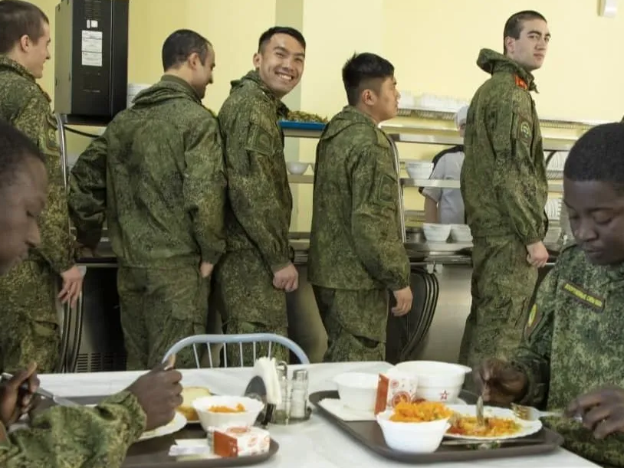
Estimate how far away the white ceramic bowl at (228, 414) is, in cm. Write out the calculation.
Endpoints: (197, 415), (263, 404)
Physical size ≈ 11.8 cm
Apparent size = √((263 − 197)² + (415 − 404)²) = 67 px
Focal length ≈ 900 px
Depth = focal length × physical size / apparent size = 900 × 11.8 / 67 = 158.5 cm
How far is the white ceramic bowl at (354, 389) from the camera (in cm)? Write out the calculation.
Endpoints: (334, 381), (378, 381)
Physical size ≈ 8.7 cm
Apparent size = 378 − 334 = 44 px
Depth = focal length × physical size / apparent size = 900 × 8.7 / 44 = 178.0 cm
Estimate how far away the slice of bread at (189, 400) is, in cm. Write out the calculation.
Endpoints: (205, 387), (188, 422)
Physical size ≈ 7.4 cm
Apparent size = √((205 − 188)² + (422 − 387)²) = 39 px
Depth = focal length × physical size / apparent size = 900 × 7.4 / 39 = 170.8 cm
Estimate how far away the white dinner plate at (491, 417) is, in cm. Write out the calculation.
Endpoints: (450, 422), (541, 429)
Physical size ≈ 16.9 cm
Apparent size = √((541 − 450)² + (429 − 422)²) = 91 px
Depth = focal length × physical size / apparent size = 900 × 16.9 / 91 = 167.1 cm
